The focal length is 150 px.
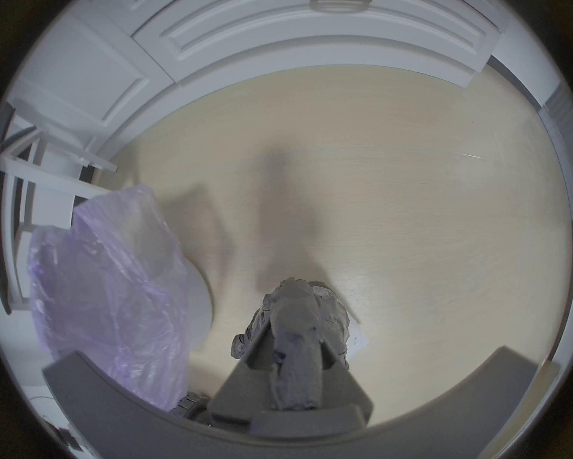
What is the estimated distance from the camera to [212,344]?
0.232 m

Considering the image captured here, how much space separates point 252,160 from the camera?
254 mm

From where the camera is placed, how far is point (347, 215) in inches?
8.28

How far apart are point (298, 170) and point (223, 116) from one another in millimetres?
233

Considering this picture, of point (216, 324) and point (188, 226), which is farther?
point (188, 226)

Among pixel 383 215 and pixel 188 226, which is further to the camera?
pixel 188 226

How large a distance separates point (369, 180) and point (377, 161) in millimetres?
37

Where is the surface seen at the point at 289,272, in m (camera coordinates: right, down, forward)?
(0.005, 0.061, 0.219)

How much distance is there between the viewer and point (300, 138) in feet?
0.785

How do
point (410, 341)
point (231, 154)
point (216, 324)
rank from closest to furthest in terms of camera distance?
point (410, 341), point (216, 324), point (231, 154)

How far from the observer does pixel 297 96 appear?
25.2 cm

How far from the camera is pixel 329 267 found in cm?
20.8

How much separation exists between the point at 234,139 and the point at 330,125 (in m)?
0.182

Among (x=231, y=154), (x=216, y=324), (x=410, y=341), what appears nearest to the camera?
(x=410, y=341)

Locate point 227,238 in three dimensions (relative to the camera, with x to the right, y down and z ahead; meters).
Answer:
(-0.098, 0.014, 0.248)

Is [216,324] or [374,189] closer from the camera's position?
[374,189]

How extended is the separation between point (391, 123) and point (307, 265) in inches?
11.33

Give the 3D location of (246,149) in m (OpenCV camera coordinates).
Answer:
(-0.073, -0.148, 0.260)

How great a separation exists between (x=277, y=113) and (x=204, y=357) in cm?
50.1

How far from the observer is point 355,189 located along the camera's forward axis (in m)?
0.212

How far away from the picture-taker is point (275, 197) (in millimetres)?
236

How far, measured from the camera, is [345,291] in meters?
0.199

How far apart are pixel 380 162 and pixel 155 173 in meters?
0.511
